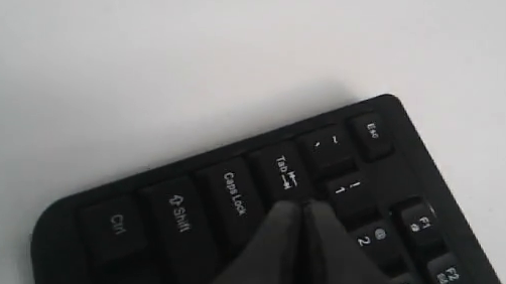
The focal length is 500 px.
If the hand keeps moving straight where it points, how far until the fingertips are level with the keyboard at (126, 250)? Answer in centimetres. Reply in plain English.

Approximately 3.1 cm.

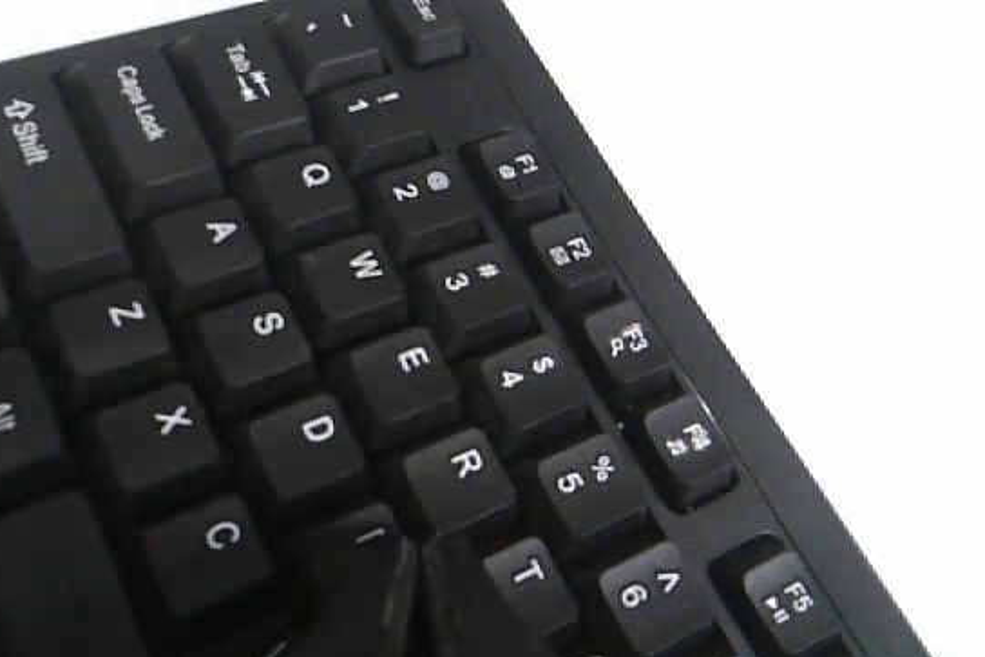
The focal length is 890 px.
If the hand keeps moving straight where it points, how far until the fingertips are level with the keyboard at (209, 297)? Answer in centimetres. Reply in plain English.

Approximately 3.7 cm.

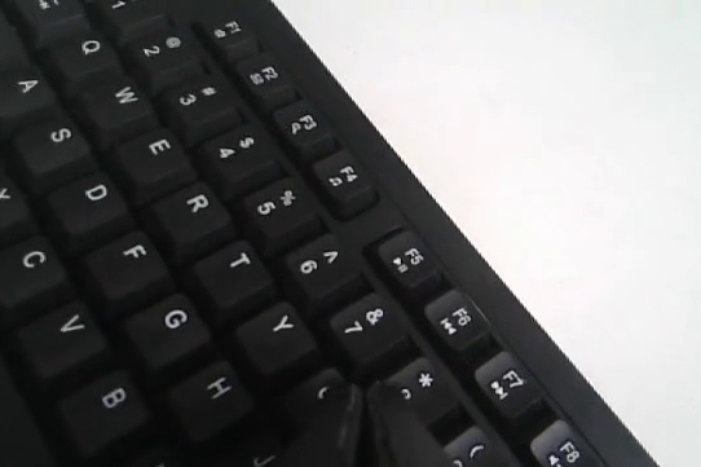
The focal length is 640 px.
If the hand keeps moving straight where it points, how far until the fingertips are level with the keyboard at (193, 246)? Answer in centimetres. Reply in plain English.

Approximately 4.4 cm.

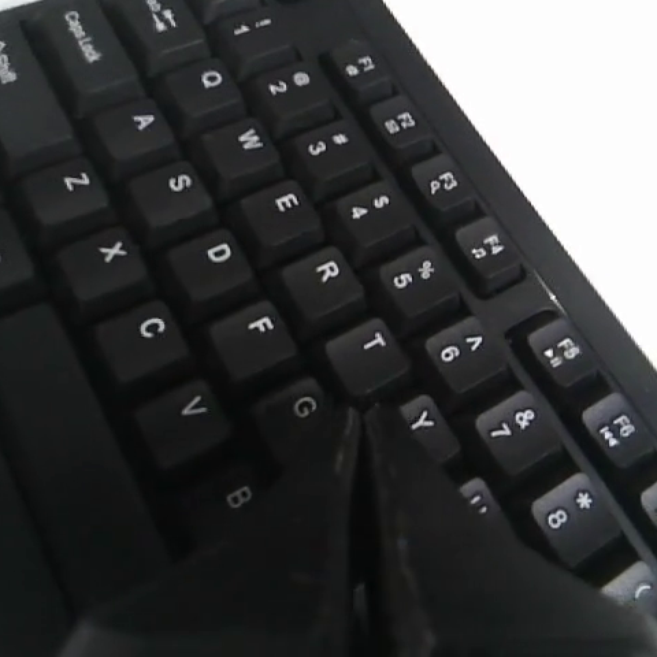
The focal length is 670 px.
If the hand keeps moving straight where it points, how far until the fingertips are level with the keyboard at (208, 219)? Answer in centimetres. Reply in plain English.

Approximately 4.4 cm.

